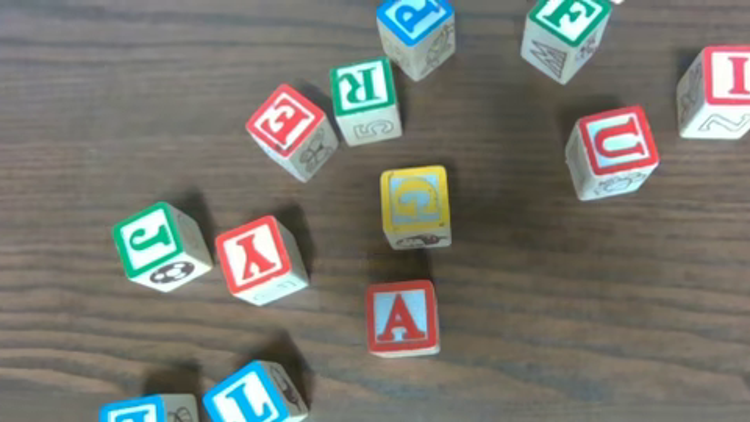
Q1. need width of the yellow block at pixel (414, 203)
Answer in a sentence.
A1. The breadth of the yellow block at pixel (414, 203) is about 3.0 cm.

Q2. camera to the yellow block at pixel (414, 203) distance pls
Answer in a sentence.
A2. Along the camera's viewing axis, the yellow block at pixel (414, 203) is 22.9 cm out.

